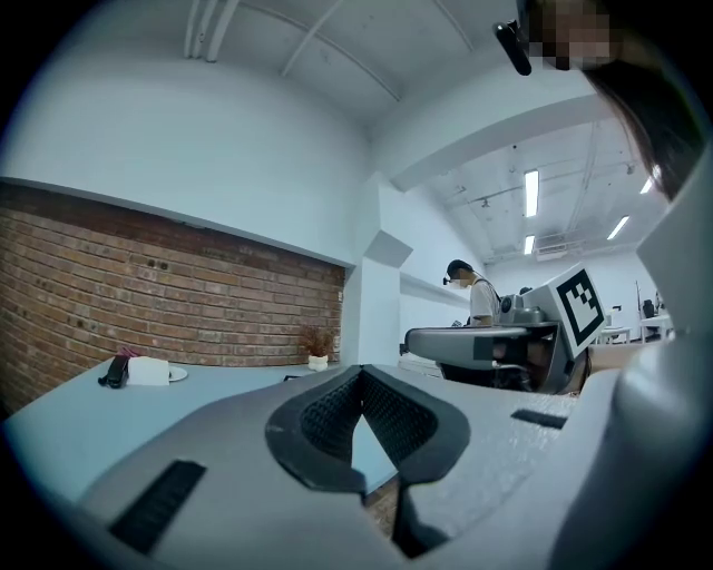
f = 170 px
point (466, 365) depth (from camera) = 11.5 centimetres.
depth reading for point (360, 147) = 142.3 centimetres.
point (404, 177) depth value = 124.7 centimetres.
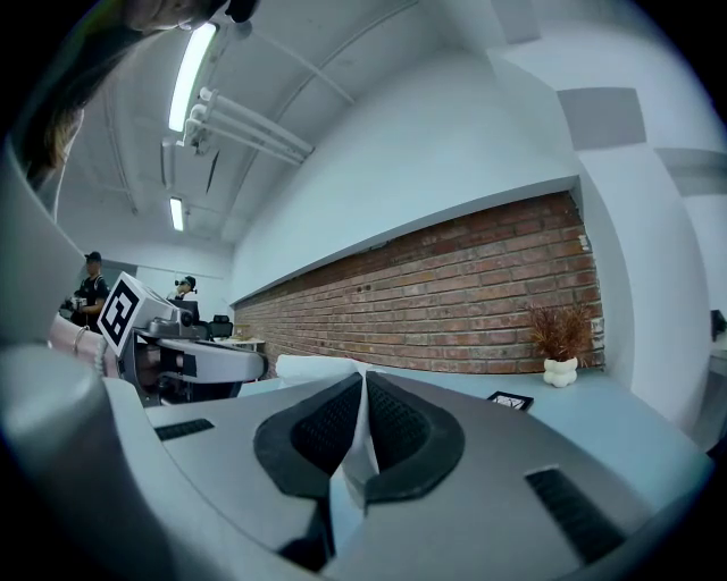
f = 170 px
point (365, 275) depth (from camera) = 104.4 centimetres.
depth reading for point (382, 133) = 91.8 centimetres.
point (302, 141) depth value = 155.0 centimetres.
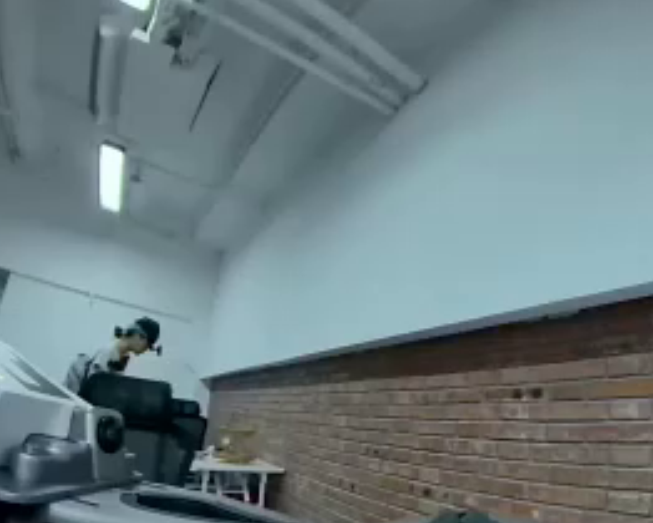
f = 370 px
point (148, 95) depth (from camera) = 297.8 centimetres.
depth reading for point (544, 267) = 92.3 centimetres.
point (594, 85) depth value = 97.8 centimetres.
